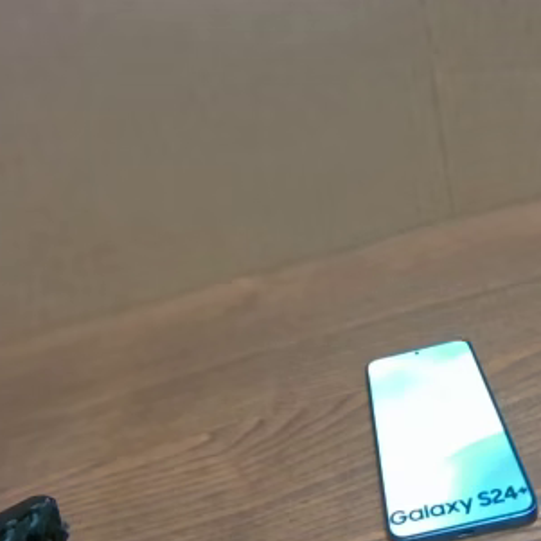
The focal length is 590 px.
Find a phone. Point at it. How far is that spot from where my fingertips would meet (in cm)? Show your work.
Where the fingertips would meet: at (342, 527), depth ≈ 9.5 cm
Phone: at (457, 484), depth ≈ 30.6 cm
Ahead = object depth − fingertip depth = 30.6 − 9.5 = 21.1 cm
Right of the fingertips ≈ 5.8 cm
Down from the fingertips ≈ 5.2 cm
Distance = √(ahead² + right² + down²) = √(21.1² + 5.8² + 5.2²) = 22.5 cm
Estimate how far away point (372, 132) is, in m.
0.583
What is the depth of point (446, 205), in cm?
62.3
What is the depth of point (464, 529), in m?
0.285
